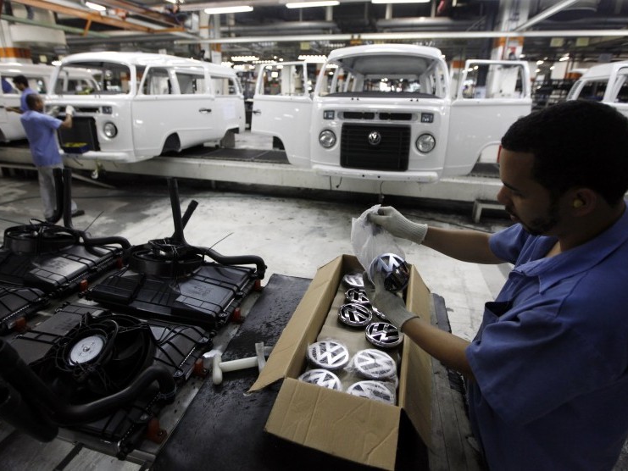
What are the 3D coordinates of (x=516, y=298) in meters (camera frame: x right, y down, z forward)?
(0.66, 0.21, 1.23)

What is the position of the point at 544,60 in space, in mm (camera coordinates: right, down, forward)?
(10874, -8261, 17651)

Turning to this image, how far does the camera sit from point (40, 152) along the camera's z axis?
470cm

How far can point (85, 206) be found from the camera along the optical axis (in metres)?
5.62

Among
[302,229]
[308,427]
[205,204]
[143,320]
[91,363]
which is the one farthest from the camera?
[205,204]

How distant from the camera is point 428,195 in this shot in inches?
203

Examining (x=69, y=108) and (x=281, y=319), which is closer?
(x=281, y=319)

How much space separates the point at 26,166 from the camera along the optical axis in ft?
22.0

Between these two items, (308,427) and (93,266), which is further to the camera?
(93,266)

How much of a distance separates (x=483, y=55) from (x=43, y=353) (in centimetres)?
1333

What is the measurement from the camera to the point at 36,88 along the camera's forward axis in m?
8.32

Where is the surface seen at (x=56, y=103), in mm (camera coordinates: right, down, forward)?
(-3639, -1861, 5176)

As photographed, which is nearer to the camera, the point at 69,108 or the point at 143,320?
the point at 143,320

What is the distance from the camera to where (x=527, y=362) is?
94 centimetres

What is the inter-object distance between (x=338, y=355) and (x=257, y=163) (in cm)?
466

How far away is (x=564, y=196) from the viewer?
0.95 metres

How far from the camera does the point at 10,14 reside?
924 centimetres

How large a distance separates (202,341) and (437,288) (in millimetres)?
2375

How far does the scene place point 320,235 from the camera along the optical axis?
4607mm

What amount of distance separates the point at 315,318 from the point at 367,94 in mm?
3515

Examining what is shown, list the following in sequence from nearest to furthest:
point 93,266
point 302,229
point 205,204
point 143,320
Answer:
point 143,320 → point 93,266 → point 302,229 → point 205,204

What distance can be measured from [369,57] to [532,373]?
459 cm

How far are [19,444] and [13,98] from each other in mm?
7418
